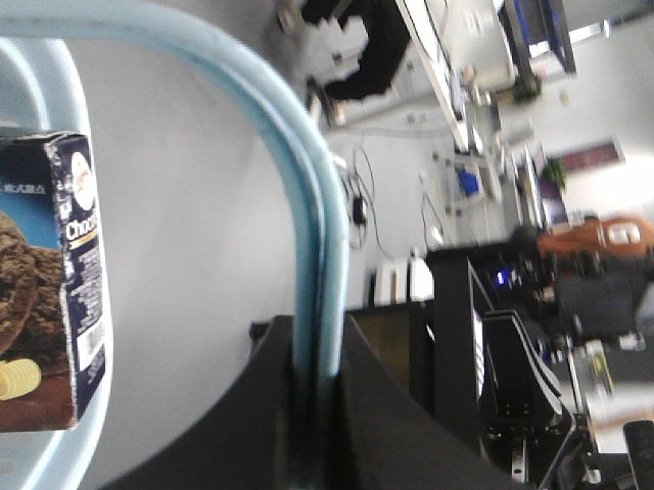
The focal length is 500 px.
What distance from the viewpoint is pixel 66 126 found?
20.8cm

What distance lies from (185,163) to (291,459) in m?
1.578

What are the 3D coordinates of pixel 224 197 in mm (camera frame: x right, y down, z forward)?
(-307, -87, 1715)

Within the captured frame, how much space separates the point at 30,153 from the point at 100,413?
0.126 metres

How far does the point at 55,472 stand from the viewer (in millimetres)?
211

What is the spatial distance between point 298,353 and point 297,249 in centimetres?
1.9

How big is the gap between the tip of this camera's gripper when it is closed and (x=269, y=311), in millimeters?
1683

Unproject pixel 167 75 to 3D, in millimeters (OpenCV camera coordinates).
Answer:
(-472, -475, 1621)

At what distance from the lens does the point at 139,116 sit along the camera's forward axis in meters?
1.467

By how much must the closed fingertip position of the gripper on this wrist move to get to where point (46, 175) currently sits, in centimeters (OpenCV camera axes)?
(-9.7, -4.7, 6.3)

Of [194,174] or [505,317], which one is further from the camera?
[194,174]

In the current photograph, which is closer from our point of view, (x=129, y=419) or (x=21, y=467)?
(x=21, y=467)

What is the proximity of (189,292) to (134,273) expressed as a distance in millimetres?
196

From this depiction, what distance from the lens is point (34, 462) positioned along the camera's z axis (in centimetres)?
20.7

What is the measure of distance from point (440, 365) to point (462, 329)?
0.110 metres

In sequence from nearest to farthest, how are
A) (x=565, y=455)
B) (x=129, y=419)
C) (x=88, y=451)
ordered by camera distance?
(x=88, y=451), (x=565, y=455), (x=129, y=419)

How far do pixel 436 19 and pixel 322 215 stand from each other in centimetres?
191.7

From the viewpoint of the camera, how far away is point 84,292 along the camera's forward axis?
20.8 cm

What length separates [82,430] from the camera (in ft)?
0.733

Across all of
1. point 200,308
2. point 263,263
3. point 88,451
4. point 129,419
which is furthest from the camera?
point 263,263

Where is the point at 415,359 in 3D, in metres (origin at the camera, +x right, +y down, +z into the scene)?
(0.272, 0.370, 1.365)

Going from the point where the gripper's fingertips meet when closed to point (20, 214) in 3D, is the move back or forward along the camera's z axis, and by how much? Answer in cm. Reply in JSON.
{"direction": "forward", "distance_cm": 6.2}

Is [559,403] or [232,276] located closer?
[559,403]

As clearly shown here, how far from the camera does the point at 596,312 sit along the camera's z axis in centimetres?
213.7

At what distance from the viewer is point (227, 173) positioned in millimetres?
1768

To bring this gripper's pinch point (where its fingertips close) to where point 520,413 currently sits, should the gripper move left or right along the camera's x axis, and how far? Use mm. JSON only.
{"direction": "right", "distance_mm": 141}

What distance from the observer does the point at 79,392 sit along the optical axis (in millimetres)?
204
